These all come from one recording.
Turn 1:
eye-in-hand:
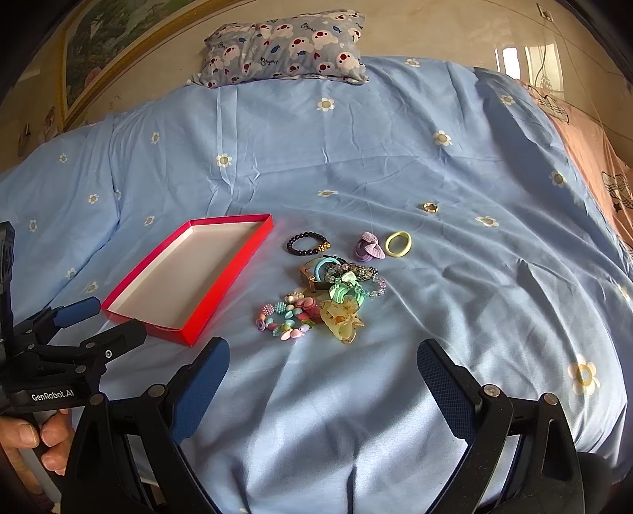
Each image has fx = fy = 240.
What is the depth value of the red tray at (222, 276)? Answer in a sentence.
The red tray at (222, 276) sits about 11.5 inches away.
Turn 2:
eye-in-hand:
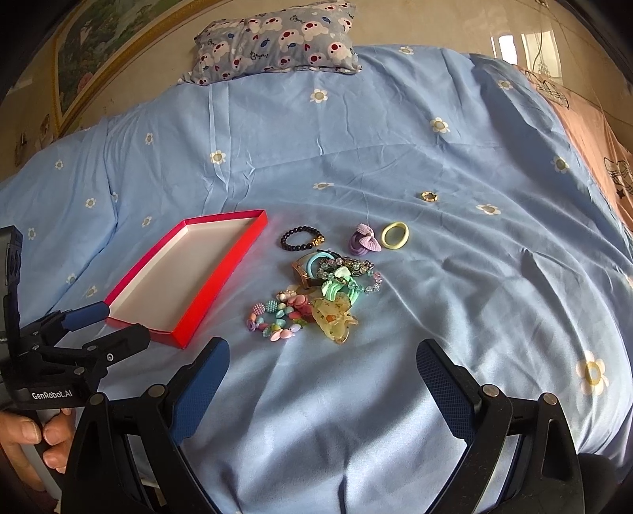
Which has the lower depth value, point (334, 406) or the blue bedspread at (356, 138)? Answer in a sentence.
The closer one is point (334, 406).
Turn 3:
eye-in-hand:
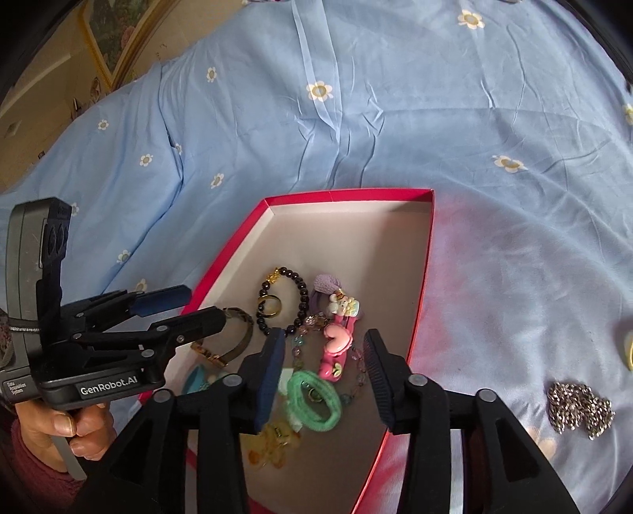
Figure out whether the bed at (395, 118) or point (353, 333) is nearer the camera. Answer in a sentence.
Point (353, 333) is the nearer one.
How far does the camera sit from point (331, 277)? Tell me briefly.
8.0 inches or so.
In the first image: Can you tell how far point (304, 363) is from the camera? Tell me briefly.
Around 7.5 inches.
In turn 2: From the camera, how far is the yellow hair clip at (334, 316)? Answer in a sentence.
The camera is 7.7 inches from the yellow hair clip at (334, 316).
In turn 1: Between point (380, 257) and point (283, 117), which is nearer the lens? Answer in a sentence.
Point (380, 257) is closest.
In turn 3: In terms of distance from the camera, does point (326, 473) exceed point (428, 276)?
No.
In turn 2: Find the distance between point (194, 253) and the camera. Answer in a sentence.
Point (194, 253) sits about 15.5 inches away.
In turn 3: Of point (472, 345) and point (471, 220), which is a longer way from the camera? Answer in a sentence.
Point (471, 220), it's more distant.
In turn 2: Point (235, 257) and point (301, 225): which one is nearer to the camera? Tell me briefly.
Point (235, 257), I think.
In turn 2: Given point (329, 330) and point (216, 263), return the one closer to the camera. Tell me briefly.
Point (329, 330), I think.
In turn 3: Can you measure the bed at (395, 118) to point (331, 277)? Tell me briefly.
Just about 11.6 inches.
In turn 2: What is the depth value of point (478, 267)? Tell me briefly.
Maybe 9.1 inches.
